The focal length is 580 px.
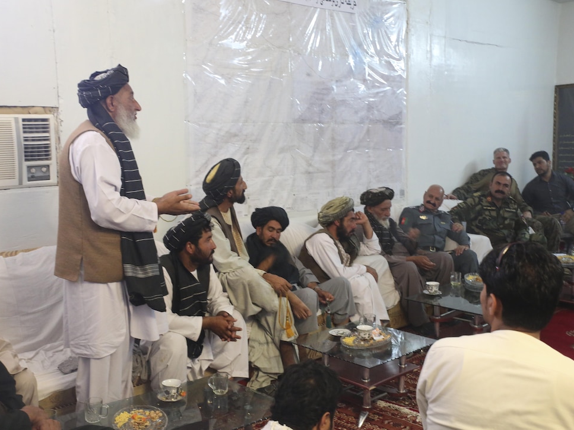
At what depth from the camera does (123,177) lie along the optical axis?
2550 millimetres

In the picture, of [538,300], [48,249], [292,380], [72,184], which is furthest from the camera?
[48,249]

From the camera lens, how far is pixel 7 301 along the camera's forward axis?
3.02 metres

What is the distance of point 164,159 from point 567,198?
197 inches

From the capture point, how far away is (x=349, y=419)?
308 cm

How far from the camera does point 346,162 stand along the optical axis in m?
5.30

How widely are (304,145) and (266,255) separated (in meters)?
1.39

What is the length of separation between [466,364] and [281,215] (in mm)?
2648

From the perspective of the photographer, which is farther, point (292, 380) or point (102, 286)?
point (102, 286)

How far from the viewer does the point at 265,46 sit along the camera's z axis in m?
4.56

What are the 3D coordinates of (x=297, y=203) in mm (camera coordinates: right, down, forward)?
(86, -96, 4894)

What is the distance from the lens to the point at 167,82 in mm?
3985

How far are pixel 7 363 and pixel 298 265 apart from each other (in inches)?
84.1

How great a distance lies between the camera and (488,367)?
1270mm

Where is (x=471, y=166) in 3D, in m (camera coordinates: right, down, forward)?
(2.18, -0.57, 6.76)

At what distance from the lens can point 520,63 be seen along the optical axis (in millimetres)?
7403

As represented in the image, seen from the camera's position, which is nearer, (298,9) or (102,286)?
(102,286)

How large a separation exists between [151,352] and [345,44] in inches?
135

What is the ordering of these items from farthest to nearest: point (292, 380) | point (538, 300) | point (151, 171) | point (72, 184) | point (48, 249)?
point (151, 171)
point (48, 249)
point (72, 184)
point (292, 380)
point (538, 300)

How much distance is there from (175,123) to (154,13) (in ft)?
2.41

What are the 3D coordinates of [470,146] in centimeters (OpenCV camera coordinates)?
(215, -81, 671)

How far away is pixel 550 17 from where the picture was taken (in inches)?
307

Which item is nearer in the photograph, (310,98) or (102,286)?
(102,286)
